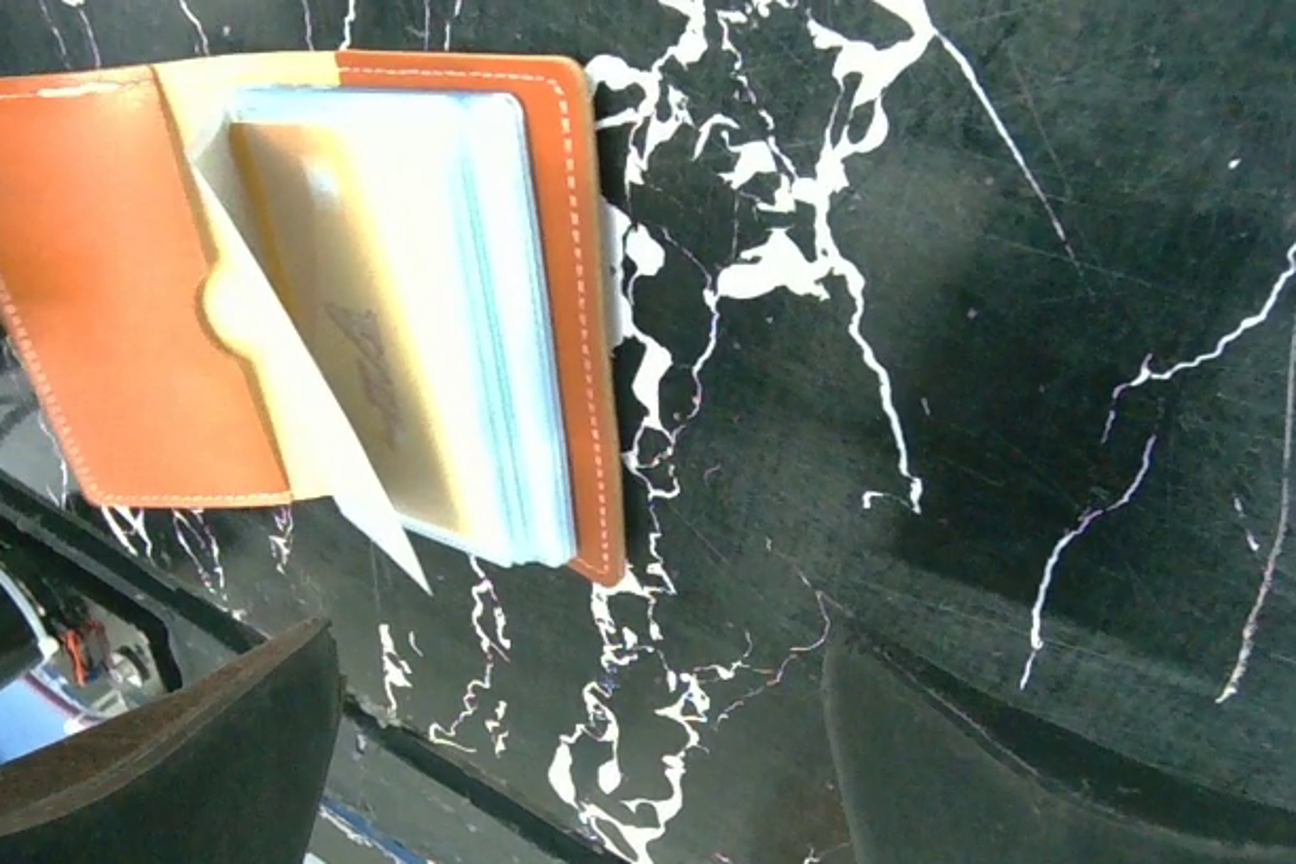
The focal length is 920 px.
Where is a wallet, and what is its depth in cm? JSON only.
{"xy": [280, 231], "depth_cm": 18.7}
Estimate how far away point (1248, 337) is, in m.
0.12
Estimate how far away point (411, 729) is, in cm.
31.4
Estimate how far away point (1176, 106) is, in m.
0.11
